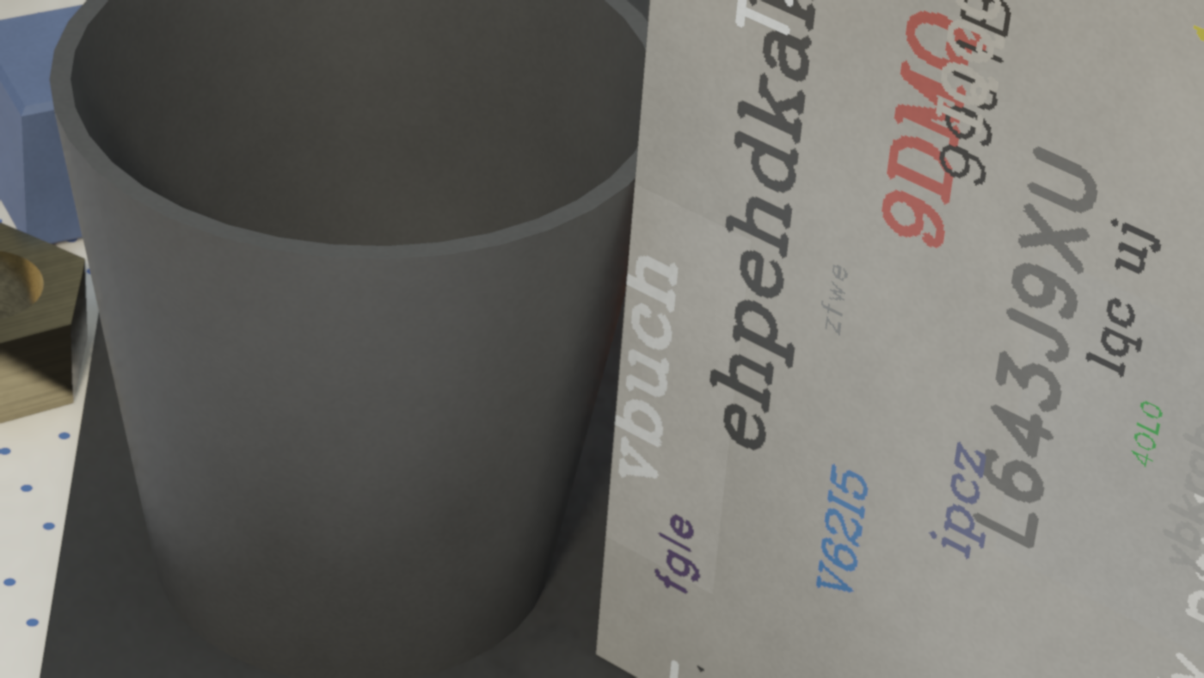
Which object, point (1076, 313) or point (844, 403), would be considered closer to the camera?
point (1076, 313)

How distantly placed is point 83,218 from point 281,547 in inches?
2.24

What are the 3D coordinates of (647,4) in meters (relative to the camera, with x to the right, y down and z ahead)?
(0.009, -0.067, 0.701)

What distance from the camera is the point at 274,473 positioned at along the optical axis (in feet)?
1.664

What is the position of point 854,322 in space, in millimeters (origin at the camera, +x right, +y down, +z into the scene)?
(34, -2, 479)

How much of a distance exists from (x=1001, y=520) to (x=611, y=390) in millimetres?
134

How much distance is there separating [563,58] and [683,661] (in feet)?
0.308

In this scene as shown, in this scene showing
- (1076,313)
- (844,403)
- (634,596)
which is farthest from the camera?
(634,596)

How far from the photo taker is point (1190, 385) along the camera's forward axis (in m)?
0.448

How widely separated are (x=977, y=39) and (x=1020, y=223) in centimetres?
2.6

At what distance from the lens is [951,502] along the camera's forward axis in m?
0.484

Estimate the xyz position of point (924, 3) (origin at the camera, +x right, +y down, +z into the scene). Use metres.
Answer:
(0.041, -0.042, 0.446)

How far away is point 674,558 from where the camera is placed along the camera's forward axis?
0.525 metres

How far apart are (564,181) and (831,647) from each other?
0.087 metres

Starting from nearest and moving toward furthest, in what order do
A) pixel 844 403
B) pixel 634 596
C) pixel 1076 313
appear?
1. pixel 1076 313
2. pixel 844 403
3. pixel 634 596

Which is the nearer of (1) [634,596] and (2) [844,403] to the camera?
(2) [844,403]

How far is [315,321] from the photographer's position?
483 mm

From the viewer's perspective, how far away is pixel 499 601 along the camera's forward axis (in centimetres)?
54.0

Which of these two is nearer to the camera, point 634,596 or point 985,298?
point 985,298

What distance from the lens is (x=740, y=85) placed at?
0.472 metres

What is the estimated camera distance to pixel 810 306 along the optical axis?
48.3 centimetres

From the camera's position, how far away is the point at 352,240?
569 millimetres

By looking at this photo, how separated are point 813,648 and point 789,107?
0.090 metres
